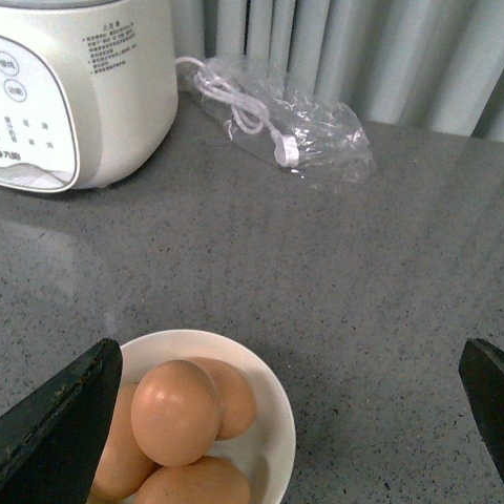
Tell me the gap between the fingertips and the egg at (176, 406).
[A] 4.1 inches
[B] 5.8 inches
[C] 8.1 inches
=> [A] 4.1 inches
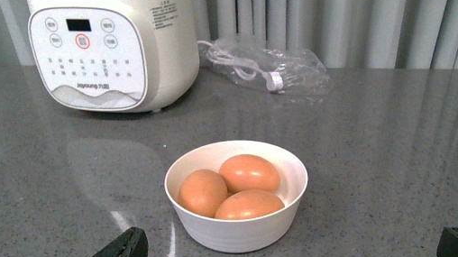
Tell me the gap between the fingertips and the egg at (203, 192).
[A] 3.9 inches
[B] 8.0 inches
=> [B] 8.0 inches
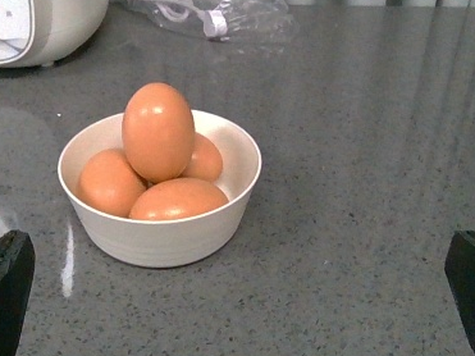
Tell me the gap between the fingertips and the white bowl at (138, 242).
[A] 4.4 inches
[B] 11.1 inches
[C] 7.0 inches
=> [C] 7.0 inches
